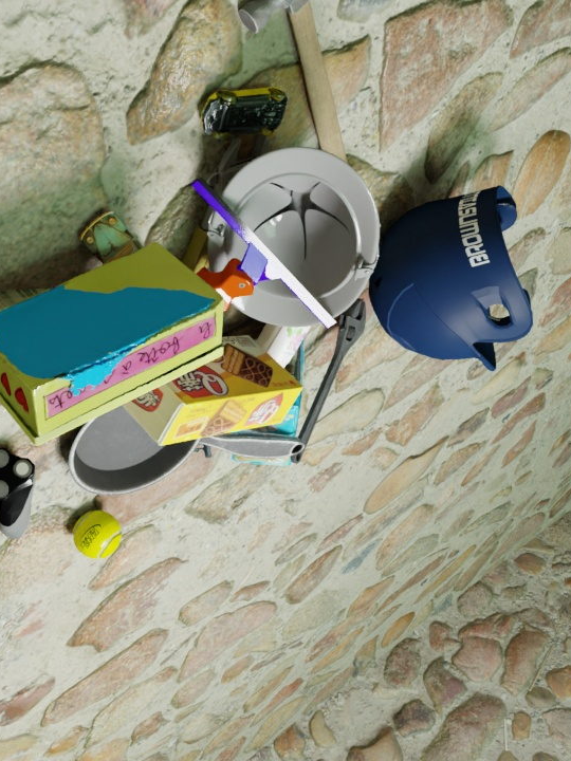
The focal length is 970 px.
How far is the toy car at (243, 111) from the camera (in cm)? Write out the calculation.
Edge pixels: (200, 112), (285, 110)
True size across the line of sight: about 8.8 cm
Size in pixels = sqrt((285 - 200)^2 + (112 - 110)^2) = 85 px
Distance = focal length * true size / size in pixels = 970 * 8.8 / 85 = 100.4 cm
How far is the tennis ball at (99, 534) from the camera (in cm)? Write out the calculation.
Edge pixels: (72, 534), (121, 534)
True size across the line of sight: about 6.7 cm
Size in pixels = 121 - 72 = 49 px
Distance = focal length * true size / size in pixels = 970 * 6.7 / 49 = 132.6 cm
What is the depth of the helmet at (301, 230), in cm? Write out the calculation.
Edge pixels: (292, 147), (292, 327)
True size across the line of sight: about 19.9 cm
Size in pixels = 327 - 147 = 180 px
Distance = focal length * true size / size in pixels = 970 * 19.9 / 180 = 107.2 cm
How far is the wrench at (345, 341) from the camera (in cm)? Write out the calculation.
Edge pixels: (356, 301), (300, 460)
True size across the line of sight: about 24.7 cm
Size in pixels = sqrt((356 - 300)^2 + (460 - 301)^2) = 169 px
Distance = focal length * true size / size in pixels = 970 * 24.7 / 169 = 141.8 cm
